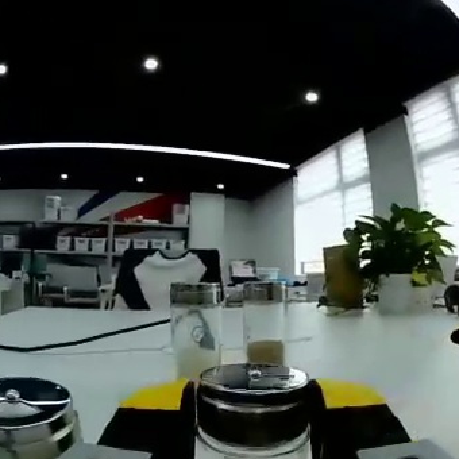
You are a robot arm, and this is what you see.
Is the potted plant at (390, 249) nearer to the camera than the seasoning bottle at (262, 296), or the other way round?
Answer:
the seasoning bottle
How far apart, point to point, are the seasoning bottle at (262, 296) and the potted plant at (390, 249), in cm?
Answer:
approximately 68.2 centimetres
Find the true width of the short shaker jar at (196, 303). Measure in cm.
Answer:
approximately 5.2 centimetres
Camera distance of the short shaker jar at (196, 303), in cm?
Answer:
approximately 27.7 centimetres
